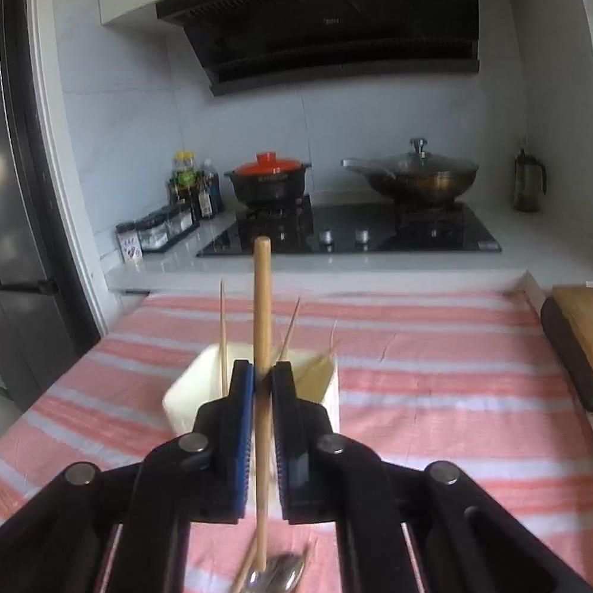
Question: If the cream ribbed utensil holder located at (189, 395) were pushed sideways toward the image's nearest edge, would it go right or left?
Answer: left

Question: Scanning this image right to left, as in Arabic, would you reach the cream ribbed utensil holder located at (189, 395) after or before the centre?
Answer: after

